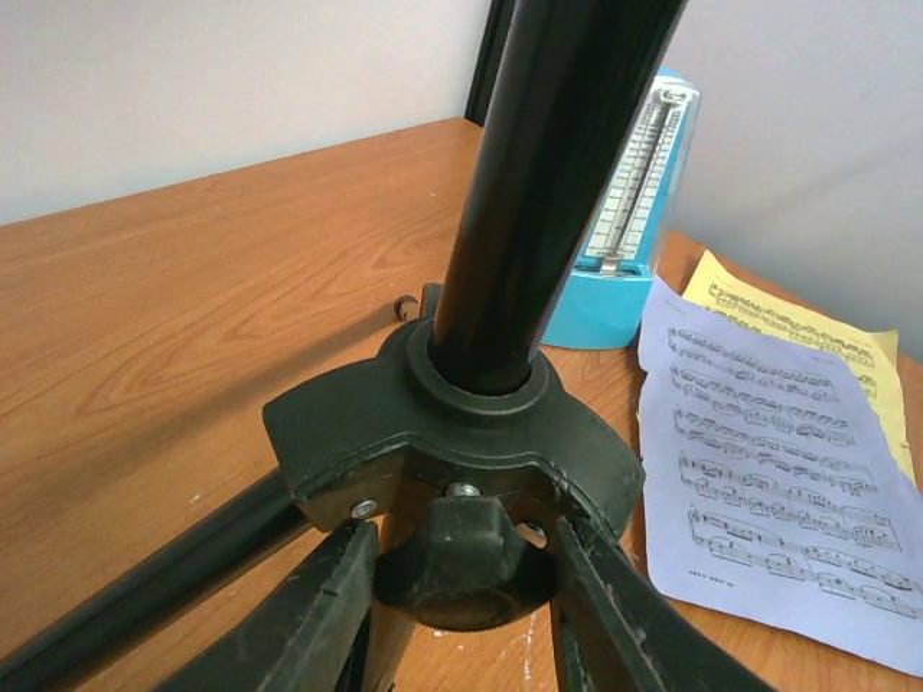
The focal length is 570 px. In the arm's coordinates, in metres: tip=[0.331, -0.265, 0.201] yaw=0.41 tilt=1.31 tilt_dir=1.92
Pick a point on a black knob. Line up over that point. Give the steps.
Black knob: at (462, 570)
Spot straight below the gripper: (464, 554)
Error right in the image ~ -0.003 m
Error up in the image ~ -0.010 m
Image right, in the arm's axes = (cos(yaw), sin(yaw)) = (cos(0.41), sin(0.41)) = (0.917, 0.399)
Image up, in the arm's axes = (-sin(yaw), cos(yaw)) = (-0.399, 0.917)
Move = error right * image right + error up * image up = -0.003 * (0.917, 0.399) + (-0.010) * (-0.399, 0.917) = (0.001, -0.010) m
New position = tip + move = (0.331, -0.265) + (0.001, -0.010) = (0.332, -0.275) m
Distance to move = sqrt(0.001**2 + (-0.010)**2) = 0.010 m
Lined up before moving (within 0.02 m)? 0.010 < 0.02, so yes
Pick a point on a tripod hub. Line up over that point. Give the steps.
Tripod hub: at (447, 433)
Spot straight below the gripper: (464, 554)
Error right in the image ~ -0.006 m
Error up in the image ~ 0.010 m
Image right, in the arm's axes = (cos(yaw), sin(yaw)) = (cos(0.41), sin(0.41)) = (0.917, 0.399)
Image up, in the arm's axes = (-sin(yaw), cos(yaw)) = (-0.399, 0.917)
Move = error right * image right + error up * image up = -0.006 * (0.917, 0.399) + 0.010 * (-0.399, 0.917) = (-0.009, 0.007) m
New position = tip + move = (0.331, -0.265) + (-0.009, 0.007) = (0.322, -0.258) m
Distance to move = sqrt((-0.009)**2 + 0.007**2) = 0.011 m
Lined up before moving (within 0.02 m)? 0.011 < 0.02, so yes
